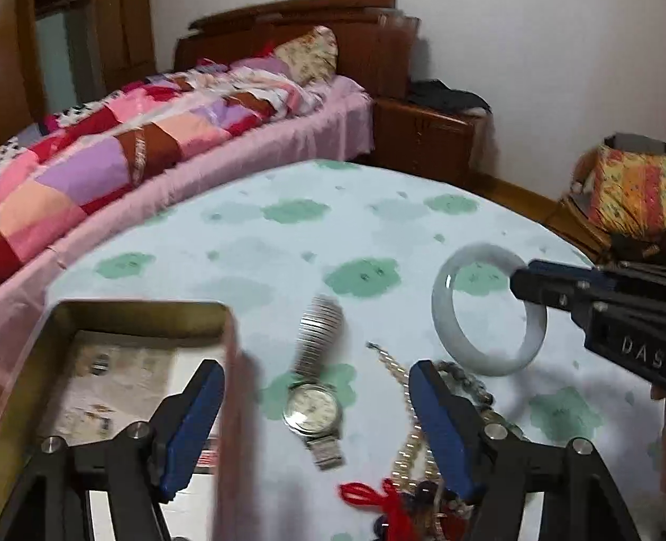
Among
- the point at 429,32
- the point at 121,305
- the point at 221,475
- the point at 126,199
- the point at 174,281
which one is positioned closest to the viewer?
the point at 221,475

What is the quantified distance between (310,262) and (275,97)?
3.695ft

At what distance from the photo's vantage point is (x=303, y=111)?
1.228m

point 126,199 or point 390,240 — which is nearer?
point 390,240

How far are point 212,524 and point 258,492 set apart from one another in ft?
0.184

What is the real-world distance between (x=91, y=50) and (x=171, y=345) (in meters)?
3.435

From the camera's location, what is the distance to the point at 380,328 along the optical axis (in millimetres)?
241

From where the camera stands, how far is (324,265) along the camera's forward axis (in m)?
0.291

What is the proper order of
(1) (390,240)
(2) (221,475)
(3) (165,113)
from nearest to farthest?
(2) (221,475) < (1) (390,240) < (3) (165,113)

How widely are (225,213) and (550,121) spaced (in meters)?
1.797

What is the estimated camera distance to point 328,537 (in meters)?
0.128

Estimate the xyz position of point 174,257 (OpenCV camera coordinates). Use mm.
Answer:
(-154, -14, 291)

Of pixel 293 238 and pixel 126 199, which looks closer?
pixel 293 238

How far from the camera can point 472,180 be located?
1630mm

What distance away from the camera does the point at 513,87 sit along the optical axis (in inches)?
53.15

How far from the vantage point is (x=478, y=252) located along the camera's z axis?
0.164 m

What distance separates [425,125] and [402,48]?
457mm

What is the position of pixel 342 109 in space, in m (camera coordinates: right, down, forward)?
(0.050, -0.728, 1.350)

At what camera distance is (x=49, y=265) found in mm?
529

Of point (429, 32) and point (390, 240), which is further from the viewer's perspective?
point (429, 32)

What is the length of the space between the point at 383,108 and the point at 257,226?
1.413m

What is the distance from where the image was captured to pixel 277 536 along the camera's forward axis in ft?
0.417

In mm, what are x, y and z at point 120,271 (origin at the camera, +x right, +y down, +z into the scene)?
(-207, 0, 270)
